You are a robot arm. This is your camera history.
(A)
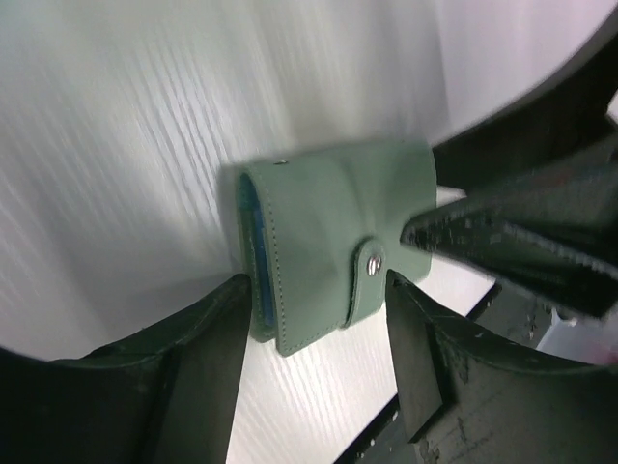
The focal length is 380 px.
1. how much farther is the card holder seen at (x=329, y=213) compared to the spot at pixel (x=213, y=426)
6 cm.
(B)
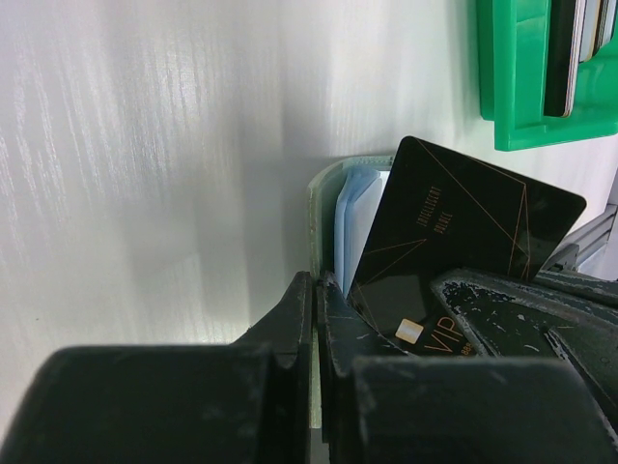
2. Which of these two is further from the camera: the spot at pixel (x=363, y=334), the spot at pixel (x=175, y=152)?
The spot at pixel (x=175, y=152).
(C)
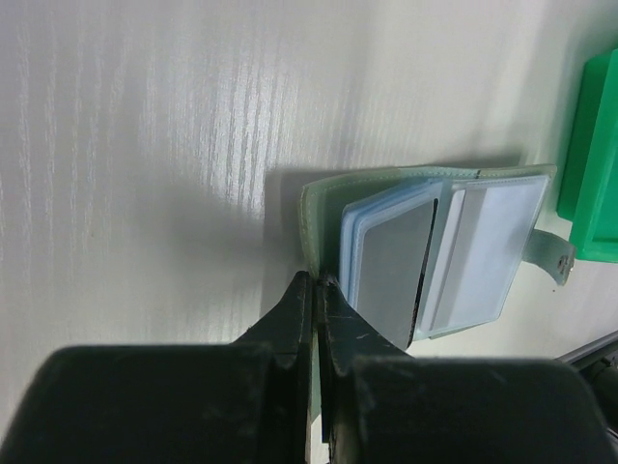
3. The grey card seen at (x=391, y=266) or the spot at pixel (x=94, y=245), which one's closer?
The spot at pixel (x=94, y=245).
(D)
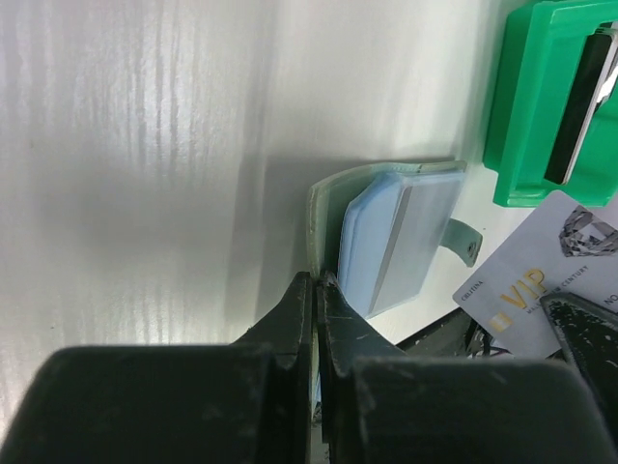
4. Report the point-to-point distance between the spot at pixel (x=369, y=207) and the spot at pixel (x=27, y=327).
11 cm.
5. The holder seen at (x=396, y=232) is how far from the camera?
16 cm.
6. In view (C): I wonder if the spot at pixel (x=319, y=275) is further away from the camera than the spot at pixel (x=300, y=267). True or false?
False.
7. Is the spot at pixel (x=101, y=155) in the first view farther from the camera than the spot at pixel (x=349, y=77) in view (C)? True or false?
False.
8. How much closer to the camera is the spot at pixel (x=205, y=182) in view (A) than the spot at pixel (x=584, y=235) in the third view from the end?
43 cm.
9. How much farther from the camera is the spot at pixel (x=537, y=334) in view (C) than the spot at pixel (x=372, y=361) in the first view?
11 cm.
